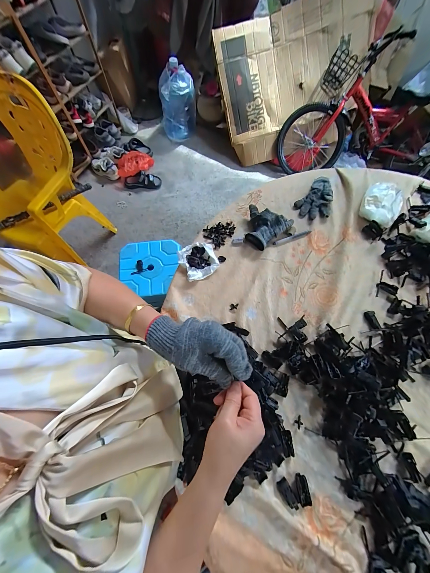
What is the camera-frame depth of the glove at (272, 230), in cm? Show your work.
Edges: (249, 207), (292, 226)
Real span across the line of sight ≈ 13.4 cm
Apparent span = sqrt((292 - 249)^2 + (226 - 207)^2) = 47 px
Focal length ≈ 220 px
Distance from the camera = focal length * real span / apparent span = 220 * 13.4 / 47 = 62.7 cm
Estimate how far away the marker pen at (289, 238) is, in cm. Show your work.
Edges: (272, 245), (311, 231)
Real span across the line of sight ≈ 11.8 cm
Apparent span = sqrt((311 - 272)^2 + (245 - 231)^2) = 41 px
Distance from the camera = focal length * real span / apparent span = 220 * 11.8 / 41 = 63.3 cm
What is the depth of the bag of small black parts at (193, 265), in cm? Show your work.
Edges: (179, 264), (212, 248)
Real span across the line of sight ≈ 10.1 cm
Apparent span = sqrt((212 - 179)^2 + (264 - 248)^2) = 37 px
Distance from the camera = focal length * real span / apparent span = 220 * 10.1 / 37 = 60.1 cm
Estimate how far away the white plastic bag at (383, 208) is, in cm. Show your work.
Edges: (388, 182), (370, 221)
Real span across the line of sight ≈ 12.8 cm
Apparent span = sqrt((388 - 370)^2 + (221 - 182)^2) = 43 px
Distance from the camera = focal length * real span / apparent span = 220 * 12.8 / 43 = 65.5 cm
